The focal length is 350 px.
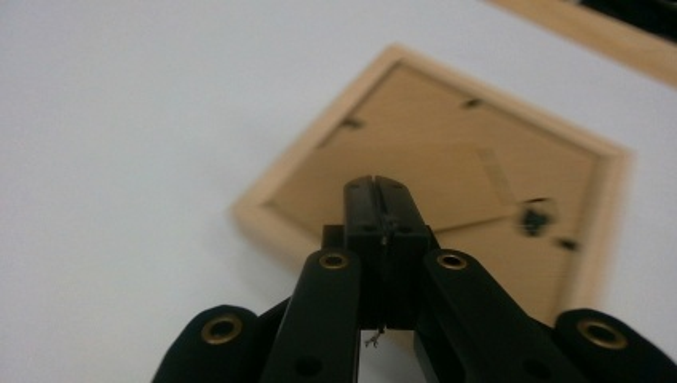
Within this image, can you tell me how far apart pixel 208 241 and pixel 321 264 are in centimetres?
9.0

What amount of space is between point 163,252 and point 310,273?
99mm

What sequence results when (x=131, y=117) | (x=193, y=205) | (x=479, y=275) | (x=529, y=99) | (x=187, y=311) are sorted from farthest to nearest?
(x=529, y=99) → (x=131, y=117) → (x=193, y=205) → (x=187, y=311) → (x=479, y=275)

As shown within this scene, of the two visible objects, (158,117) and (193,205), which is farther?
(158,117)

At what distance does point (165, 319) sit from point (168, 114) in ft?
0.348

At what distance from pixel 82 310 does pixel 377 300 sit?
0.385 ft

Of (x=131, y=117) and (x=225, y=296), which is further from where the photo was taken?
(x=131, y=117)

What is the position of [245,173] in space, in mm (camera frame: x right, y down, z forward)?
(-44, -9, 166)

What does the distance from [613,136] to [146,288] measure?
0.249 meters

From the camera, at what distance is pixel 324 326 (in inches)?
2.18

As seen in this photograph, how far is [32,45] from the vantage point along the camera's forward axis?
0.203 meters

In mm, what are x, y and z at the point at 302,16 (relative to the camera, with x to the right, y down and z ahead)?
(-24, -119, 236)

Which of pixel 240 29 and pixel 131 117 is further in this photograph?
pixel 240 29

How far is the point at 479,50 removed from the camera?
229 millimetres

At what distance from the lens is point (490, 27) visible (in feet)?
0.799

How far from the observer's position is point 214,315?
0.062 m

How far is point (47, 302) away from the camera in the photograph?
12.9cm

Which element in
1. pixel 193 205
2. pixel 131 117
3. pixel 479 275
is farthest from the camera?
pixel 131 117

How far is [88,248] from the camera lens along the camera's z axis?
14.1 centimetres

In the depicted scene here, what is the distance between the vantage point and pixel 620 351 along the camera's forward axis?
0.053 metres

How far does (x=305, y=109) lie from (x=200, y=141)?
58mm

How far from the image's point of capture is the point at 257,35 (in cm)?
22.1

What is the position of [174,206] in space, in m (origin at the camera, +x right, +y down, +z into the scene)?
(-0.073, 0.007, 0.154)
